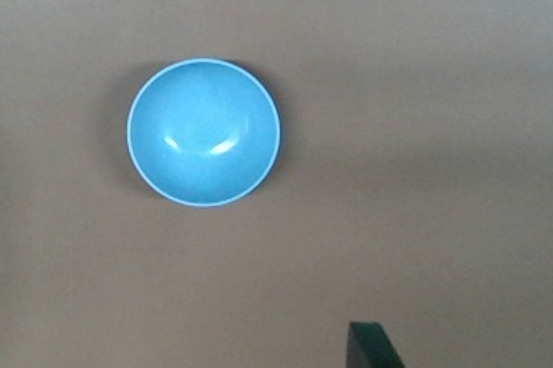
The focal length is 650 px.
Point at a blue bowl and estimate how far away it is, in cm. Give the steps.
Location: (201, 131)
Edges: (128, 132), (279, 132)
Size in the image = 279 - 128 = 151 px
Real size ~ 13.7 cm
Distance = focal length * real size / size in the image = 650 * 13.7 / 151 = 59.0 cm
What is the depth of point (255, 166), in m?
0.602
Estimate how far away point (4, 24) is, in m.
0.616
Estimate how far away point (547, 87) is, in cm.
62.0
